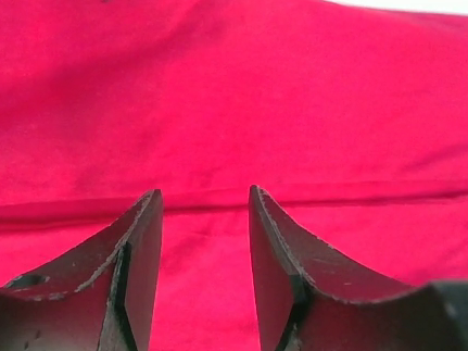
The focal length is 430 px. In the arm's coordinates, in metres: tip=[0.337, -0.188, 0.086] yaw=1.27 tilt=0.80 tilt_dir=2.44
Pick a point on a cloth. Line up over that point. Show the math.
Cloth: pixel (12, 102)
Spot straight below the gripper: (154, 165)
Gap right in the image ≈ -0.063 m
Gap up in the image ≈ 0.033 m
Image right, in the arm's axes = (cos(yaw), sin(yaw)) = (cos(1.27), sin(1.27)) = (0.296, 0.955)
Image up, in the arm's axes = (-sin(yaw), cos(yaw)) = (-0.955, 0.296)
Move = gap right * image right + gap up * image up = -0.063 * (0.296, 0.955) + 0.033 * (-0.955, 0.296) = (-0.050, -0.050) m
Target = tip + move = (0.337, -0.188) + (-0.050, -0.050) = (0.287, -0.238) m
Distance to move = sqrt((-0.050)^2 + (-0.050)^2) = 0.071 m
Lined up already (within 0.02 m)? 0.071 >= 0.02, so no
